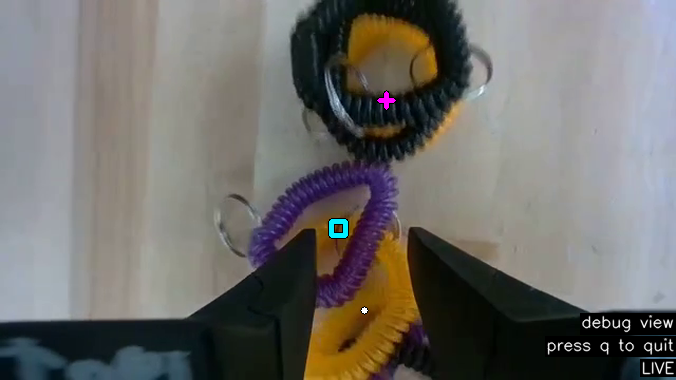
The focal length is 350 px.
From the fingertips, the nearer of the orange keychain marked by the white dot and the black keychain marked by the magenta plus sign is the orange keychain.
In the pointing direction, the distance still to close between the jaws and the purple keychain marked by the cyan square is 0.4 inches.
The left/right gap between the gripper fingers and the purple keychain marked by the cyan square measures 0.4 inches left.
